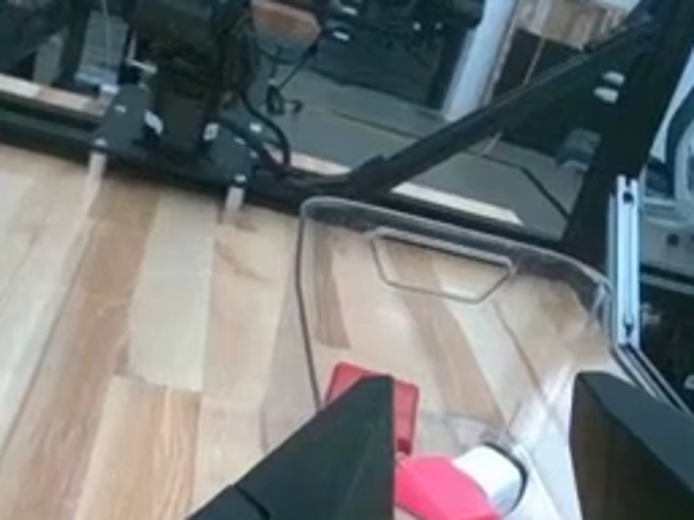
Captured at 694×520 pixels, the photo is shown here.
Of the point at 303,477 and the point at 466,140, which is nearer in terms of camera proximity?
the point at 303,477

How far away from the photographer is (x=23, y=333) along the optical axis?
1.513 feet

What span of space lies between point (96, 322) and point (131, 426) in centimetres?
9.6

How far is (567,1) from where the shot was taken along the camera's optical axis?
3911 mm

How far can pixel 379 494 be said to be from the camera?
0.085m

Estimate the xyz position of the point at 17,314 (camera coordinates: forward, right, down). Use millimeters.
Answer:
(477, -172, 29)

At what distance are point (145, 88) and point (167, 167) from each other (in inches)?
3.93

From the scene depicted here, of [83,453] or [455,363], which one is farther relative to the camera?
[455,363]

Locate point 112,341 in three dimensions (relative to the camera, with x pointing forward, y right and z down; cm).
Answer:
(47.9, -12.3, 4.3)

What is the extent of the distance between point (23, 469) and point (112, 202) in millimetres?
321

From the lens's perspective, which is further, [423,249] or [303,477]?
[423,249]

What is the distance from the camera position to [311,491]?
0.073 meters

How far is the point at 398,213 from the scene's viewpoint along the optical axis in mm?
783

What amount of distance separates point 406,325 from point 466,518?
0.260 meters

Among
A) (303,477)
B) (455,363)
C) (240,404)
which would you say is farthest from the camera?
(455,363)

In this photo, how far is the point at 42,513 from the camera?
34.9cm

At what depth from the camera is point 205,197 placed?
0.730 m

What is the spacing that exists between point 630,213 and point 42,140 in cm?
49.8

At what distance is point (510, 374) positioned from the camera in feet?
1.931

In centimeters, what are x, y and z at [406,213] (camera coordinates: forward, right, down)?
(81.9, 5.7, -4.3)

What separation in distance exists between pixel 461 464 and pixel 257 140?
0.443 meters

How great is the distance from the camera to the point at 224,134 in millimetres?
765

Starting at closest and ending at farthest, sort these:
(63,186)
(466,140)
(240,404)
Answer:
(240,404), (63,186), (466,140)
